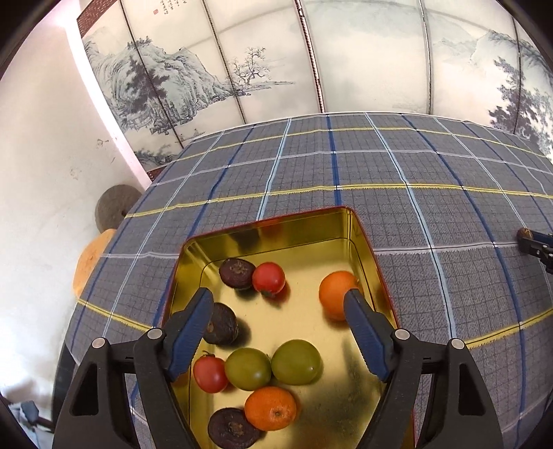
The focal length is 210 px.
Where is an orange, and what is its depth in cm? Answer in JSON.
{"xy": [335, 286], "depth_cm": 16.2}
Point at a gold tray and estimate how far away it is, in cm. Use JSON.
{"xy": [315, 244], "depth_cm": 22.9}
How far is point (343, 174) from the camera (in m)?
0.305
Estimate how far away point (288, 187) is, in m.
0.313
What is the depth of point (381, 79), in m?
0.615
